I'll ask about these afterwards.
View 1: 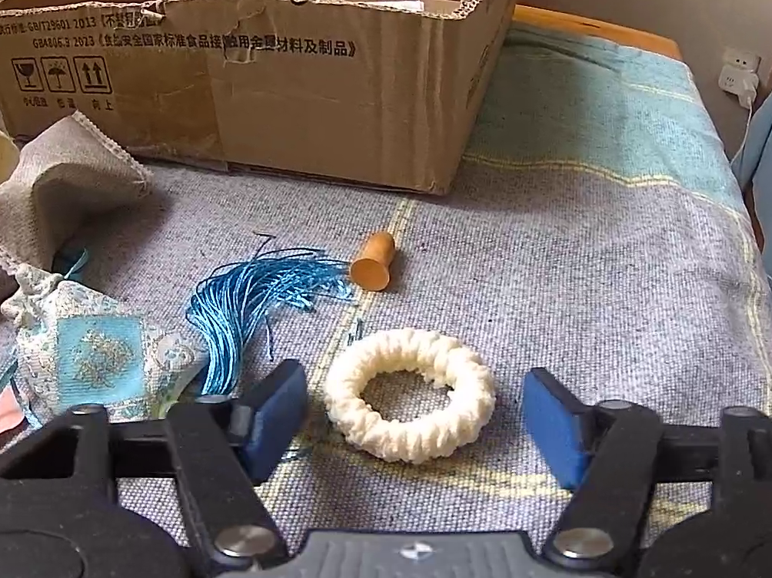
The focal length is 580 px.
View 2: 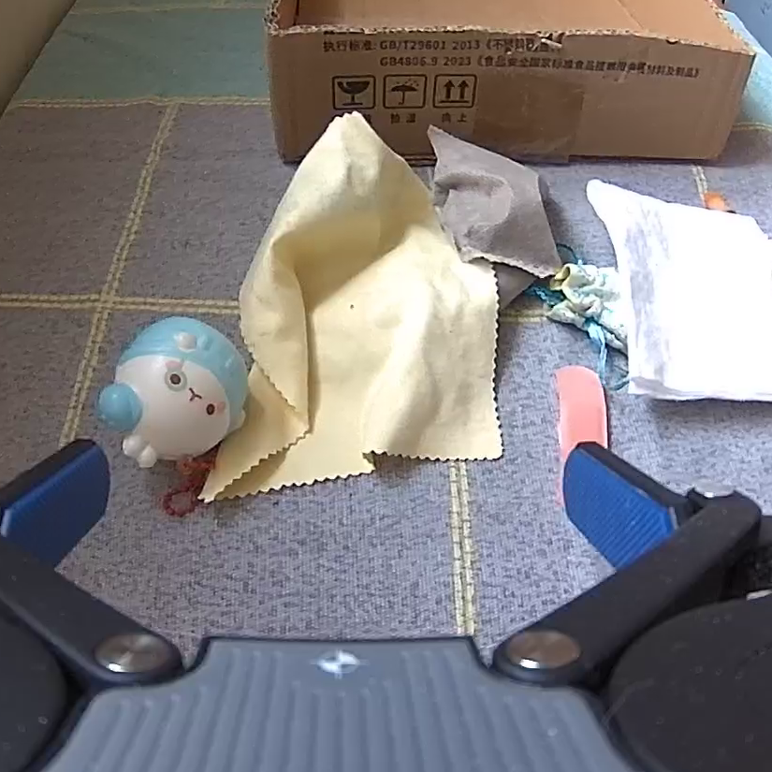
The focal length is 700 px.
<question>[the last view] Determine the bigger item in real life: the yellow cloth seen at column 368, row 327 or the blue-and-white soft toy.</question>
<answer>the yellow cloth</answer>
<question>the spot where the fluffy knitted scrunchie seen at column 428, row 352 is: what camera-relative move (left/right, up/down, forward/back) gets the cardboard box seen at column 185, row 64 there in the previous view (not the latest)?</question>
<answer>right by 96 millimeters; down by 102 millimeters; back by 51 millimeters</answer>
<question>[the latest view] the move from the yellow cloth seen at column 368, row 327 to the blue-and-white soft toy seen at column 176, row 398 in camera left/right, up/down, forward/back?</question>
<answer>left by 64 millimeters; down by 20 millimeters; back by 49 millimeters</answer>
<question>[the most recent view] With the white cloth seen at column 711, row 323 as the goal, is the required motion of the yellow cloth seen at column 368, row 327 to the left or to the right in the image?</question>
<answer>right</answer>
